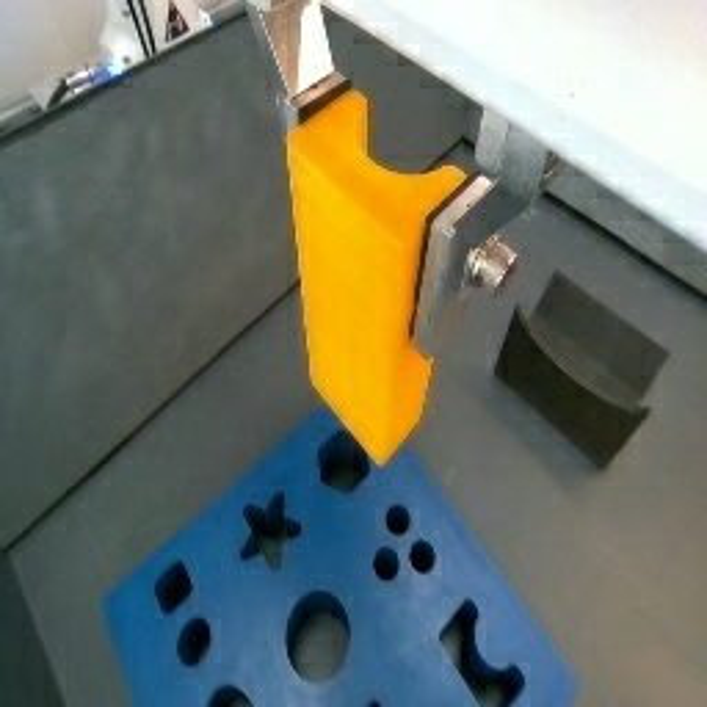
What's the range from the camera to the spot at (183, 446)? Tell me briefly.
The camera sees the spot at (183, 446) at a depth of 40.8 centimetres.
How far is the spot at (17, 208) from me, looking through this camera? Tell me briefly.
Measured from the camera, the spot at (17, 208) is 35.7 centimetres away.
Estimate depth: the spot at (360, 454). Tell me briefly.
The z-distance from the camera to the spot at (360, 454) is 36.1 centimetres.
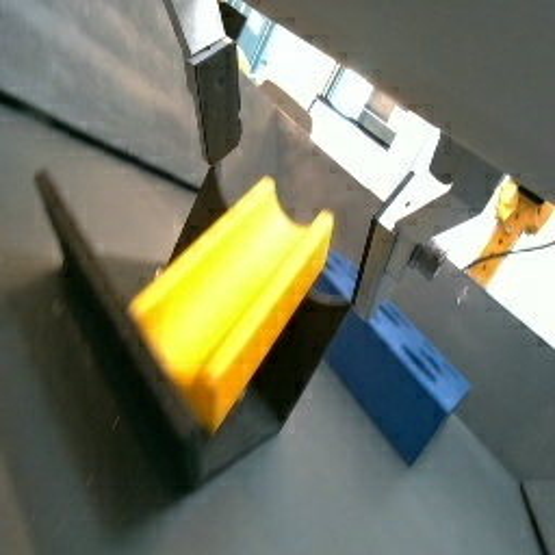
What's the range from the camera to the spot at (382, 493)? Tell me briefly.
The camera sees the spot at (382, 493) at a depth of 22.8 centimetres.
How far is the spot at (412, 436) from me, looking through this camera? Tell me briefly.
Measured from the camera, the spot at (412, 436) is 28.3 centimetres away.
Estimate depth: the spot at (391, 330). Tell me briefly.
The z-distance from the camera to the spot at (391, 330) is 35.7 centimetres.
